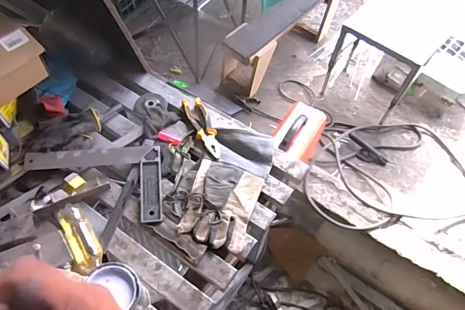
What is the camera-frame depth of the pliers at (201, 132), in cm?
89.7
